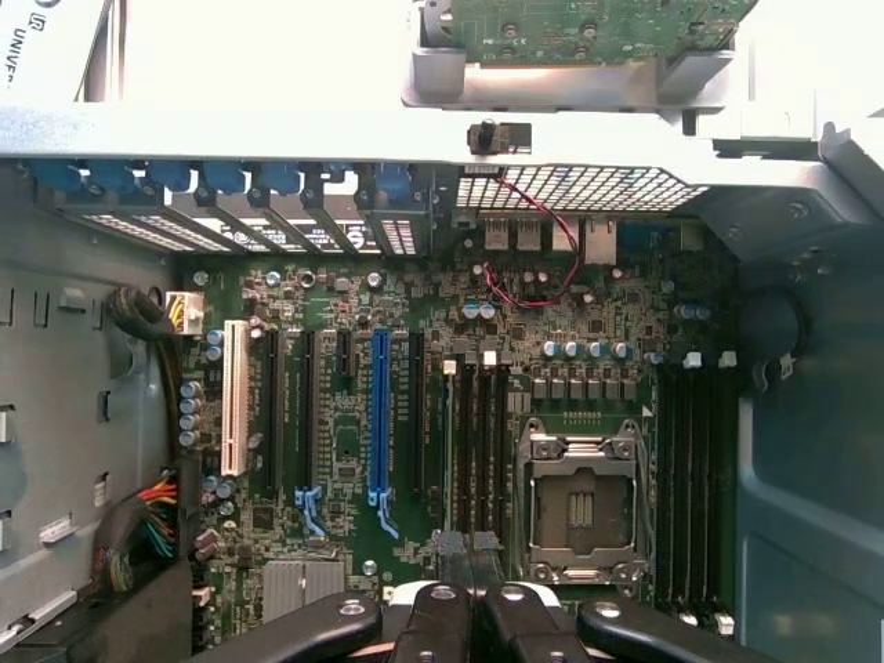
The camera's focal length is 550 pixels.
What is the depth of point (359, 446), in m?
0.314
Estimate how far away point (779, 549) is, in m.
0.277
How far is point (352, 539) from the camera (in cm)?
31.2
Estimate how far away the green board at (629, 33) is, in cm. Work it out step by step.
Physical span ≈ 14.8 cm
Edge pixels: (452, 33), (734, 33)
Span in pixels = 734 - 452 = 282 px
Depth = focal length · physical span / span in pixels = 550 · 14.8 / 282 = 28.9 cm
